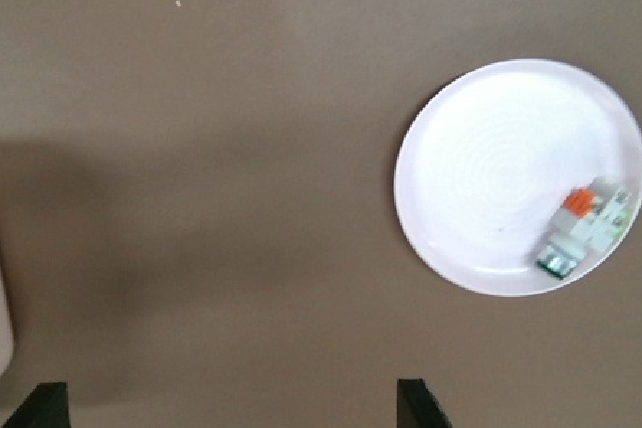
- the round white plate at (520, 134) above/below tool axis (wrist cam): 70 mm up
- the round white plate sideways correction: 207 mm to the right
- the round white plate distance along gripper axis: 274 mm
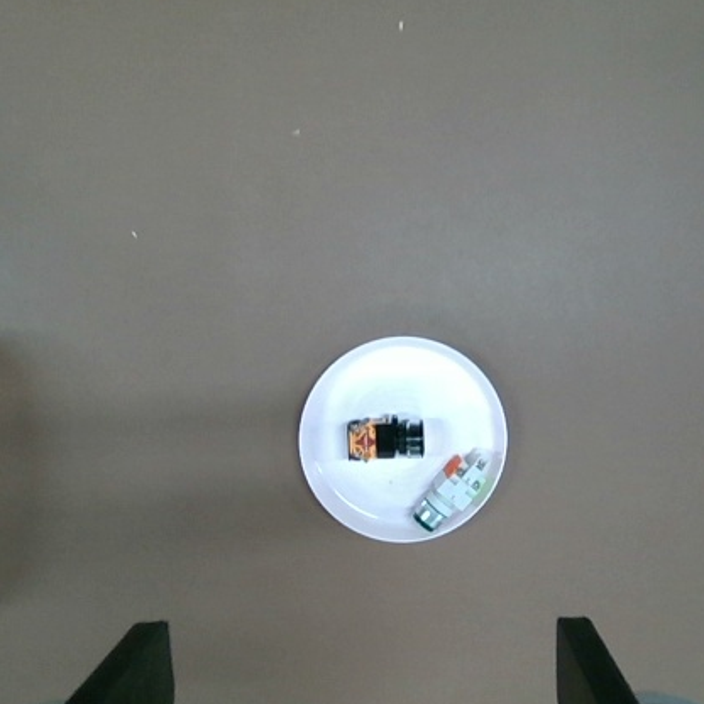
- the small white plate at (415, 378) above/below tool axis (wrist cam): 24 mm up
- the small white plate at (415, 378) sideways correction: 23 mm to the right
- the small white plate at (415, 378) distance along gripper axis: 429 mm
